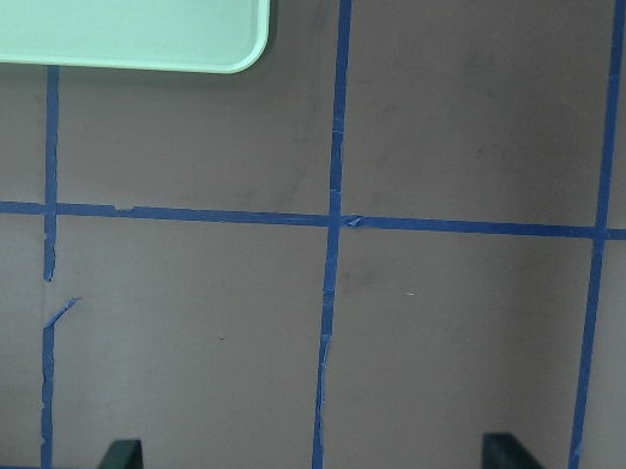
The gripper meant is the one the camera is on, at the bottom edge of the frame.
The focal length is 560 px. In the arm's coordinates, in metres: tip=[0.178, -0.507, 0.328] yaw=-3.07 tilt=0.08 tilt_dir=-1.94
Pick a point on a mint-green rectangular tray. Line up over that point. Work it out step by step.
Mint-green rectangular tray: pixel (138, 13)
Where the gripper would land: (272, 303)
Error right in the picture ≈ -0.105 m
Error up in the picture ≈ 0.244 m
Picture right, in the arm's axes = (cos(yaw), sin(yaw)) = (cos(-3.07), sin(-3.07)) = (-0.997, -0.072)
Picture up, in the arm's axes = (-sin(yaw), cos(yaw)) = (0.072, -0.997)
Move = error right * picture right + error up * picture up = -0.105 * (-0.997, -0.072) + 0.244 * (0.072, -0.997) = (0.122, -0.236) m
New position = tip + move = (0.178, -0.507) + (0.122, -0.236) = (0.300, -0.743) m
Distance to move = sqrt(0.122^2 + (-0.236)^2) = 0.266 m
Lined up already (within 0.02 m)? 0.266 >= 0.02, so no
